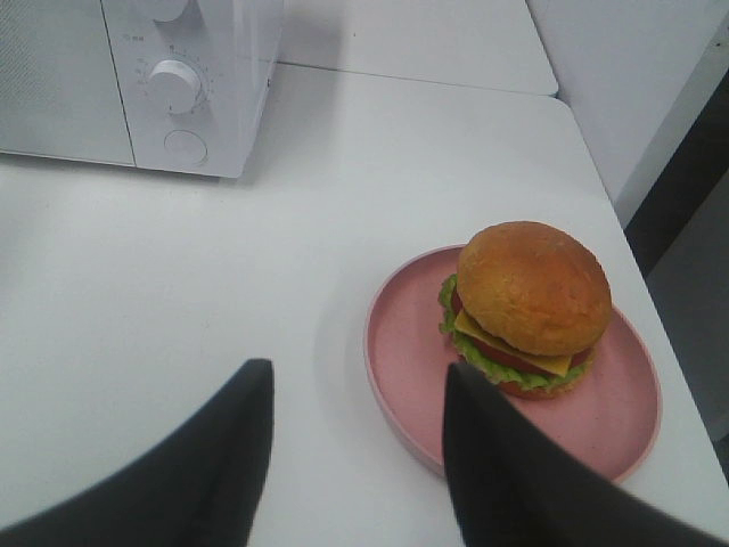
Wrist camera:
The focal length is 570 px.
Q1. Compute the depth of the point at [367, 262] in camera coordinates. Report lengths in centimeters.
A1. 46.8

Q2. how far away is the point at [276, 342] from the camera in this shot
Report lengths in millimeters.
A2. 410

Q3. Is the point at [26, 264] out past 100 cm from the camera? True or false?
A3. False.

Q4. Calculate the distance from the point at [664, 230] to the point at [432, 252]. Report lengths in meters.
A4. 0.615

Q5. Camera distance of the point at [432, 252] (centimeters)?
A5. 43.7

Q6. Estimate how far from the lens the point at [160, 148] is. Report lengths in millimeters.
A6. 485

